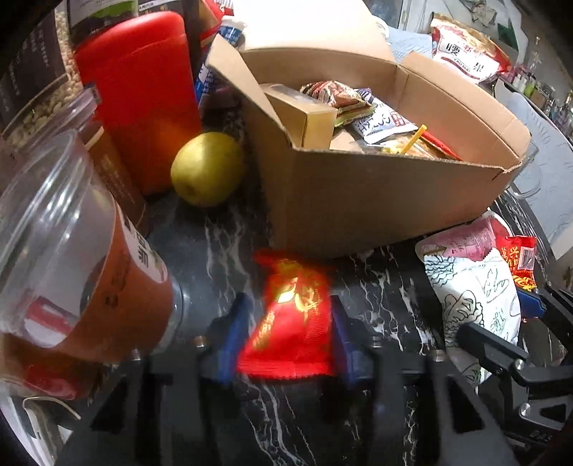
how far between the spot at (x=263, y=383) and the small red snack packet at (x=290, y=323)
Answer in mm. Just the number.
47
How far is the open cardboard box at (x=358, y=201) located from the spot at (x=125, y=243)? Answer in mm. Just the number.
99
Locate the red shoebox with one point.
red shoebox not found
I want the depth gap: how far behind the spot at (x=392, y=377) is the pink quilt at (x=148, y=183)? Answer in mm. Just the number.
not in this picture
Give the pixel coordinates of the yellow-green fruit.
(x=206, y=169)
